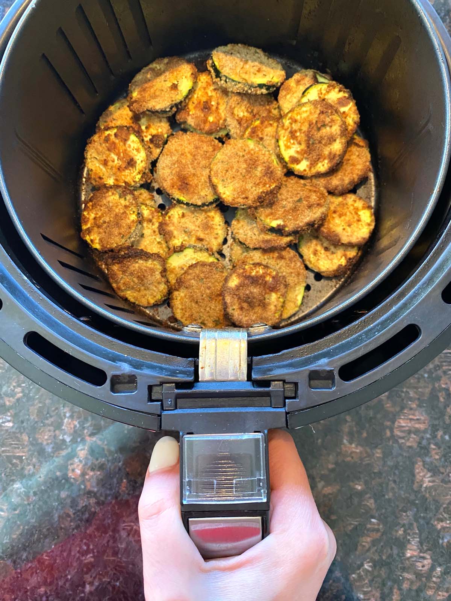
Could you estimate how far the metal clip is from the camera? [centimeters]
25.0 centimetres

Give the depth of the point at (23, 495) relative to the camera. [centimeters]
35.5 centimetres

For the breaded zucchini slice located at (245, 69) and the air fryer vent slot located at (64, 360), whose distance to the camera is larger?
the breaded zucchini slice

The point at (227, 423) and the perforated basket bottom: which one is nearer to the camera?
the point at (227, 423)

